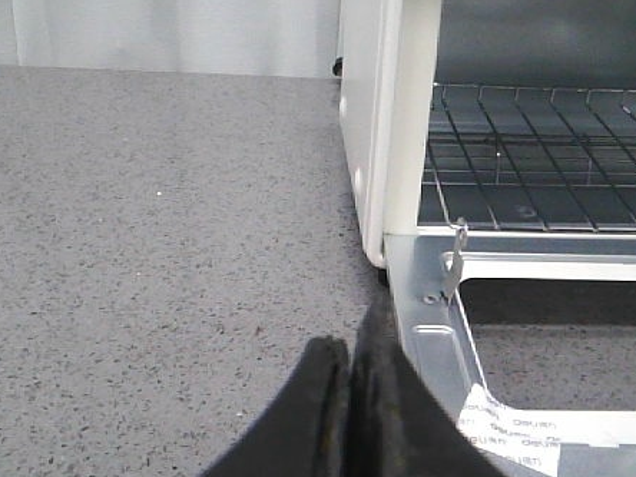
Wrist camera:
Q: Estimate depth: the point at (231, 40). I need it in millimeters. A rough figure will do.
A: about 711 mm
Q: Estimate depth: the point at (377, 454). I need it in millimeters. A rough figure will do.
A: about 87 mm
Q: Estimate depth: the point at (23, 188). I need it in millimeters. A rough figure will do.
A: about 494 mm
Q: Estimate depth: the point at (588, 40). I need it in millimeters. A rough figure will do.
A: about 535 mm
Q: Estimate depth: the point at (212, 307). I need it in millimeters. A rough figure will do.
A: about 381 mm
Q: Estimate depth: the point at (78, 434). I need it in millimeters. A rough figure will do.
A: about 302 mm
Q: Using depth, how far is the point at (231, 40) from the point at (212, 307), in millimeters? A rough figure will do.
A: about 406 mm
Q: What is the distance between the camera and the point at (278, 201), in millimeters? A rough figure will do.
A: about 491 mm
